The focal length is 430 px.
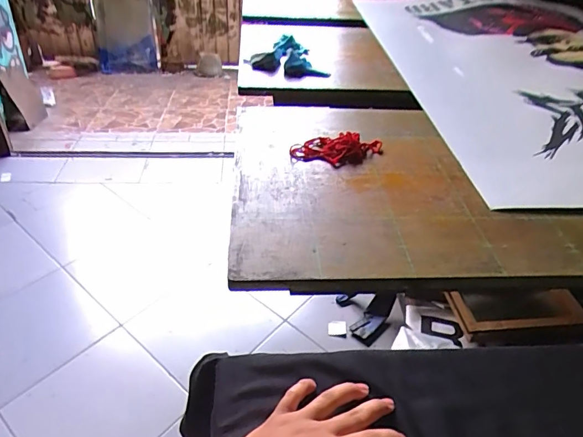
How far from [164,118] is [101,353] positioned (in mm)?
1676

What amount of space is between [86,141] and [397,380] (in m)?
2.34

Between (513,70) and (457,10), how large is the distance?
423mm

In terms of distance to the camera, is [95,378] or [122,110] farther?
[122,110]

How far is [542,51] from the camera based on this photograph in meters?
0.90

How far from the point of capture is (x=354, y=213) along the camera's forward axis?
0.53m

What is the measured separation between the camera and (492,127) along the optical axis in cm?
70.6

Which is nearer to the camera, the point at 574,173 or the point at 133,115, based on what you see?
the point at 574,173

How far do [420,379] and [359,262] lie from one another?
137mm

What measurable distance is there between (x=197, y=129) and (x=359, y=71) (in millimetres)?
1792

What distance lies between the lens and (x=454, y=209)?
21.21 inches

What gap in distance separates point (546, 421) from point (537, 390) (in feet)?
0.08

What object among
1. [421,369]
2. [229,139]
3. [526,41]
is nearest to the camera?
[421,369]

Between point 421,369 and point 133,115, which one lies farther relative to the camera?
point 133,115

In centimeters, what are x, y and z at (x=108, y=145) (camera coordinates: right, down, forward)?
(-97.0, -38.6, 227.1)

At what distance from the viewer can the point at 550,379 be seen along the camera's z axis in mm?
363

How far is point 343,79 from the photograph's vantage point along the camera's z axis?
0.87 meters

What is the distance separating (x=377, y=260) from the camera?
461 mm

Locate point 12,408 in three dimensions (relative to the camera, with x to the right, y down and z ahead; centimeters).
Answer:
(-81.2, 55.4, 124.7)

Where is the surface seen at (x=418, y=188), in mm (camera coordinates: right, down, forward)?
(170, -40, 571)

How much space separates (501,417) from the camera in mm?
339

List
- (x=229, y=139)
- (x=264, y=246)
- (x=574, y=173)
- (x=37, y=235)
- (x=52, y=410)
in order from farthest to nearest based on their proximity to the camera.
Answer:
(x=229, y=139) > (x=37, y=235) > (x=52, y=410) > (x=574, y=173) > (x=264, y=246)

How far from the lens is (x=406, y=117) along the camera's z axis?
73.0cm
